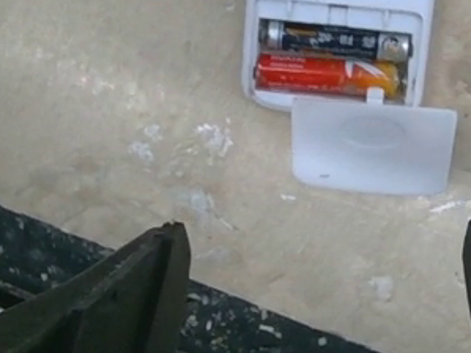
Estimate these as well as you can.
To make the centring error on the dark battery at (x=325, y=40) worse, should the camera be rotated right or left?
left
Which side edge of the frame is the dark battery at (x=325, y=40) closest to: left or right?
right
